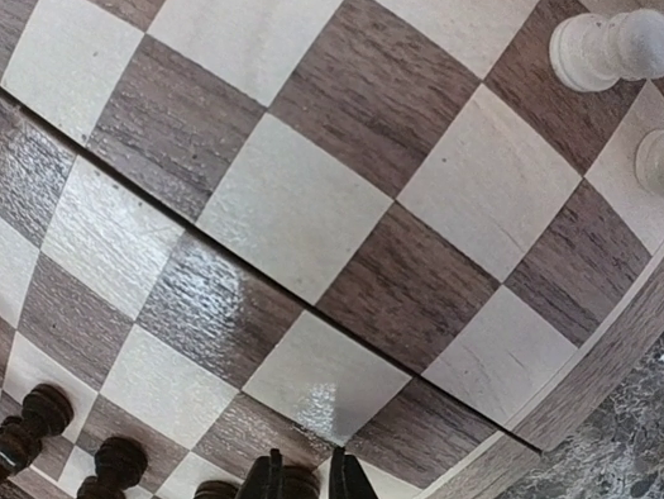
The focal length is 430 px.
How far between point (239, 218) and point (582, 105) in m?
0.076

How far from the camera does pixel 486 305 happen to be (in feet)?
0.301

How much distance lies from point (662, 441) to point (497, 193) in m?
0.156

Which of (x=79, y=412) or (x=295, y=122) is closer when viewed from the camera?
(x=295, y=122)

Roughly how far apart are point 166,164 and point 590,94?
90mm

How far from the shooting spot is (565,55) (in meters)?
0.070

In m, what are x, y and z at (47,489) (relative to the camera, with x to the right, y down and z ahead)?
(-0.107, 0.092, 0.123)

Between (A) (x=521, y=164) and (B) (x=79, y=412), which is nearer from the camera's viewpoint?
(A) (x=521, y=164)

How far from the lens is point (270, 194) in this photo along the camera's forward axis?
0.085m

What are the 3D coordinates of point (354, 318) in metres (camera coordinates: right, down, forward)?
(0.005, 0.015, 0.093)

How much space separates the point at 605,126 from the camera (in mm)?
79

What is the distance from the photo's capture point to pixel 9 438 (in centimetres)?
8.4

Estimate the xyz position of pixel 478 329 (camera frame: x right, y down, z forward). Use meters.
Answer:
(0.033, 0.018, 0.094)

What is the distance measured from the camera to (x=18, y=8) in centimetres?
7.1

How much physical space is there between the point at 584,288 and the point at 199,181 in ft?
0.294

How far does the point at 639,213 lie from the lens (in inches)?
3.33

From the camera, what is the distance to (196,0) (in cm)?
7.3

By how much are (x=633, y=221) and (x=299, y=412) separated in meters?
0.093

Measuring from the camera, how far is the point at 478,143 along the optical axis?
81 millimetres

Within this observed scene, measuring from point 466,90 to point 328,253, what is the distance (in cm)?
4.3
